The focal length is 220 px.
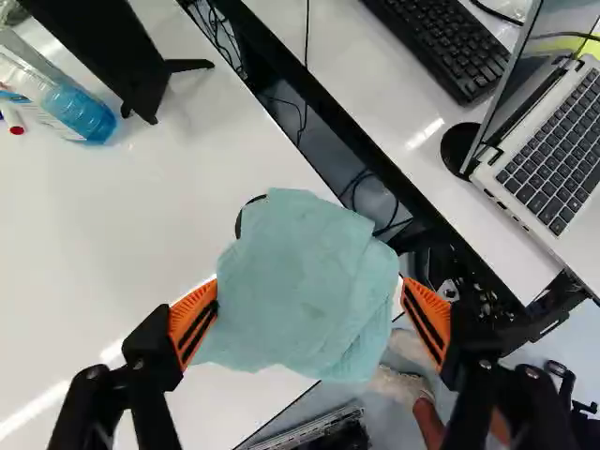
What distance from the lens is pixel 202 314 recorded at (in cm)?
14.9

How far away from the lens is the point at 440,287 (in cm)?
92.1

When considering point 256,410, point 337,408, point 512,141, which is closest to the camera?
point 256,410

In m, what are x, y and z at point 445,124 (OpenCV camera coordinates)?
(0.193, -0.155, 0.314)

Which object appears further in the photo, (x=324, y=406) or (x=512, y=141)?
(x=324, y=406)

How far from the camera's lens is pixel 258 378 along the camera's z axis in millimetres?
265

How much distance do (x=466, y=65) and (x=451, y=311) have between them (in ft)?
1.164

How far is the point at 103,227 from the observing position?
0.986 ft

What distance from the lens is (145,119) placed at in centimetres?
27.0

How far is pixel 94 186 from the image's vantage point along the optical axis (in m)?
0.311

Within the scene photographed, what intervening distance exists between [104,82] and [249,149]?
0.526ft

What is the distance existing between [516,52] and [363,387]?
1.105m

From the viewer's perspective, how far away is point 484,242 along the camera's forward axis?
0.284 metres

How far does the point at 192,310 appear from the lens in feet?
0.453

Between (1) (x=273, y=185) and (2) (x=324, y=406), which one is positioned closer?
(1) (x=273, y=185)

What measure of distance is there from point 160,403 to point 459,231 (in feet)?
1.083

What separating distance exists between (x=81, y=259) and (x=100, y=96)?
25.2cm

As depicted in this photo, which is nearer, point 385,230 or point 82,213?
point 82,213

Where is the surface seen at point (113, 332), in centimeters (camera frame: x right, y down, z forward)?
(-24.4, 12.3, 27.6)

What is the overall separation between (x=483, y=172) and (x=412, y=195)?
85mm

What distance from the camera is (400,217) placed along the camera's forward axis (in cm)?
103.3

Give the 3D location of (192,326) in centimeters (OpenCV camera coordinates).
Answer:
(-7.1, 5.7, 13.7)

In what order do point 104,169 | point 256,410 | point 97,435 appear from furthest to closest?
point 104,169 > point 256,410 > point 97,435
